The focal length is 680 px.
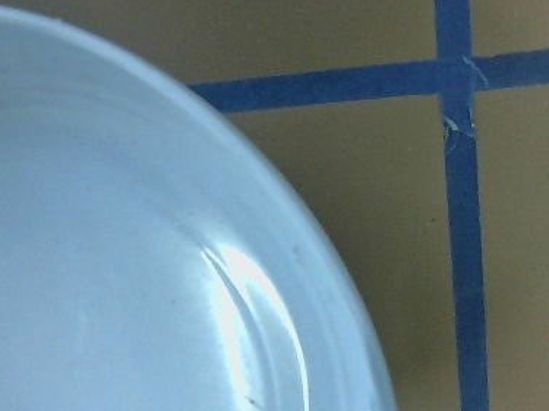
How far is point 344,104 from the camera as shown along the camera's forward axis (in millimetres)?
207

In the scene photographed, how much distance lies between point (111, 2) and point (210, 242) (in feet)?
0.294

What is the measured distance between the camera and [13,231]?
0.179m

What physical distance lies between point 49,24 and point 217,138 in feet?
0.139

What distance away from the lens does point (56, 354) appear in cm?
18.6

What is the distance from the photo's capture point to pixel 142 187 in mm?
168

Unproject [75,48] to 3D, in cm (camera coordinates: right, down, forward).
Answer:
(-4.3, -3.4, 15.2)

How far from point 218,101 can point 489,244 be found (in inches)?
3.81

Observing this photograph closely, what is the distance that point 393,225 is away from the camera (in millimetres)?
217

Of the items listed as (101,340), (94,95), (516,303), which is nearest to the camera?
(94,95)

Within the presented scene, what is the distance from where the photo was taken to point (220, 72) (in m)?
0.212

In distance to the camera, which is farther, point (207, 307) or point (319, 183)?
point (319, 183)

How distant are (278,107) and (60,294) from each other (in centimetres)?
8.3

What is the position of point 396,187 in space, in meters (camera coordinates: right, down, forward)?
(0.038, -0.006, 0.213)

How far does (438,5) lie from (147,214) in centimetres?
10.0

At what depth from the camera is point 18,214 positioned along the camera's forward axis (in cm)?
17.7

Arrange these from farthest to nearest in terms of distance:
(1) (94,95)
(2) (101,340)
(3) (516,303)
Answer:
(3) (516,303) > (2) (101,340) > (1) (94,95)

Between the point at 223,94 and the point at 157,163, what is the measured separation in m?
0.058

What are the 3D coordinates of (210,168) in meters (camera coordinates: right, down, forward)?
(-0.015, -0.008, 0.159)

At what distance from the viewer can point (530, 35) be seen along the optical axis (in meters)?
0.189

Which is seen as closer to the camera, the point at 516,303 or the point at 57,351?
the point at 57,351

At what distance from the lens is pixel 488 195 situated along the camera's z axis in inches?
8.15

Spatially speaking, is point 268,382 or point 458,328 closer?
point 268,382
